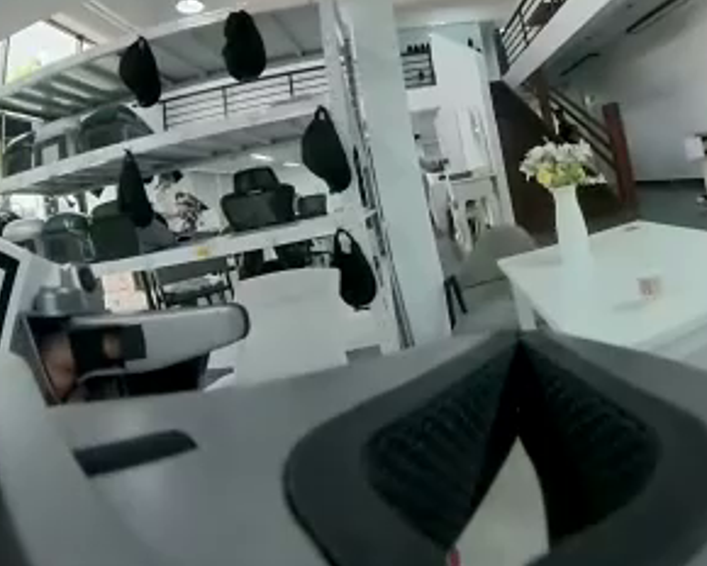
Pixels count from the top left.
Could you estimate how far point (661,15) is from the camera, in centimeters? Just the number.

223.0

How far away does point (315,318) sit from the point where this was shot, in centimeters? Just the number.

125.9

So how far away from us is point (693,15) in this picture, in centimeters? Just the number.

208.5

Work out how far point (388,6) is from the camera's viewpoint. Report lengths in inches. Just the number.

59.3

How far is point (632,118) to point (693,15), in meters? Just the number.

1.938

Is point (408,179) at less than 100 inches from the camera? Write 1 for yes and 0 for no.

1

